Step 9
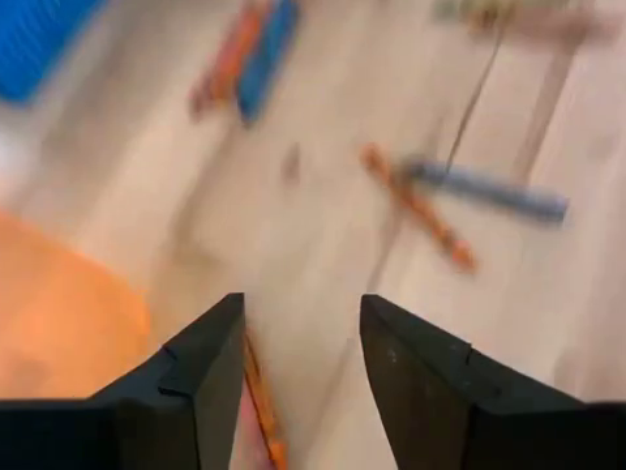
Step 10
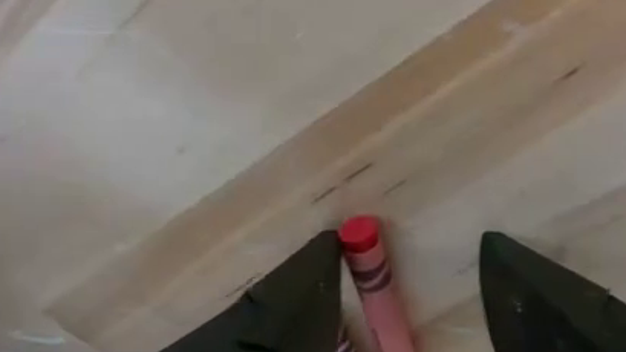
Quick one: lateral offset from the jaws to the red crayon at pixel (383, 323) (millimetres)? left 6
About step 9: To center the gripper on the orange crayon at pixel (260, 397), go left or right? left
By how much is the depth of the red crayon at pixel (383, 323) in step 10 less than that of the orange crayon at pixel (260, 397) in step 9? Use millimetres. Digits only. 103
